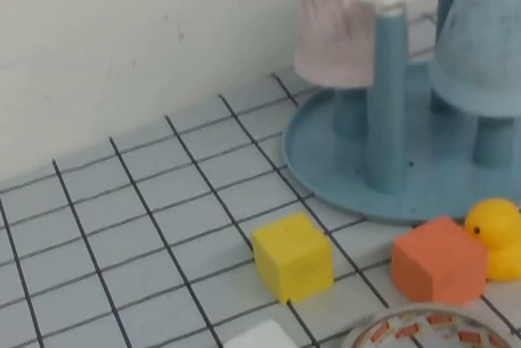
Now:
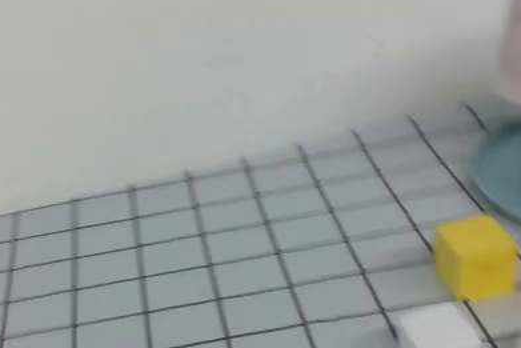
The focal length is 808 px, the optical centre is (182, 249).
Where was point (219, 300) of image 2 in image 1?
[40, 339]
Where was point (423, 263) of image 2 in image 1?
[245, 262]
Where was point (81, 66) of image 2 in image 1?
out of view
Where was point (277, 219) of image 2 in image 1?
[96, 230]
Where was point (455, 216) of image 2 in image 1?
[272, 208]
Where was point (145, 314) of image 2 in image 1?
out of view
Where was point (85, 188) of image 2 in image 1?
out of view
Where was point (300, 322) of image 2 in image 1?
out of view
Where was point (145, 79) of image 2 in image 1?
out of view
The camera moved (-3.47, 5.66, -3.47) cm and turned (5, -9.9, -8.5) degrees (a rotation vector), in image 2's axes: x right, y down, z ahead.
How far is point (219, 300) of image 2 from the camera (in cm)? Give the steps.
Match in image 1: (40, 339)
Lens distortion: small
Corrected for the turn = (40, 339) rotated by (-5, 9.9, 8.5) degrees = (163, 397)
Shift in y = 397 − 300 = 97 px
Pixels from centre = 397 − 249 = 148 px
Depth = (focal length × move down − pixels from centre × move ahead) / shift = (808 × 5.66 − 148 × (-3.47)) / 97 = (4573.28 − (-513.56)) / 97 = 5086.84 / 97 = 52.4 cm
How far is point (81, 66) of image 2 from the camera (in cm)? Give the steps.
Match in image 1: out of view, so can't triangulate
Depth by eye ≈ 61.3 cm
